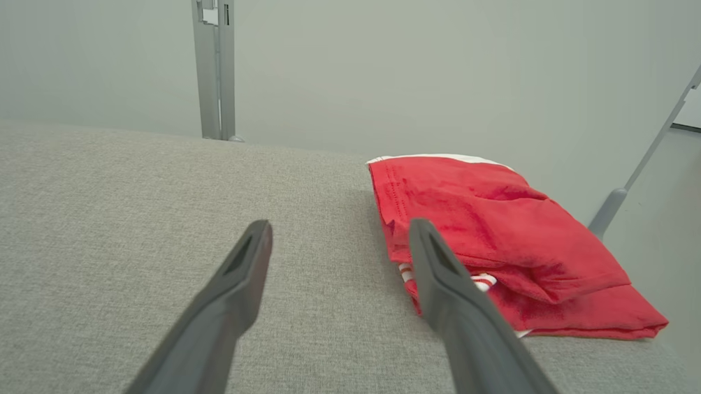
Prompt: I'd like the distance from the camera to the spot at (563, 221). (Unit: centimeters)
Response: Maybe 26.0cm.

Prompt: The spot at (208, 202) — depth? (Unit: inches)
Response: I'd estimate 12.1in.

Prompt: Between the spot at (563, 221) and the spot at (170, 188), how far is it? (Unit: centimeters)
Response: Just about 33.2cm.

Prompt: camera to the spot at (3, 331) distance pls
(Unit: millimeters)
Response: About 178mm from the camera.

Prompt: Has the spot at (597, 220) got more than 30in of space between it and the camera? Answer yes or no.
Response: yes

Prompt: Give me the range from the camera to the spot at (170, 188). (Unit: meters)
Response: 0.317m from the camera.

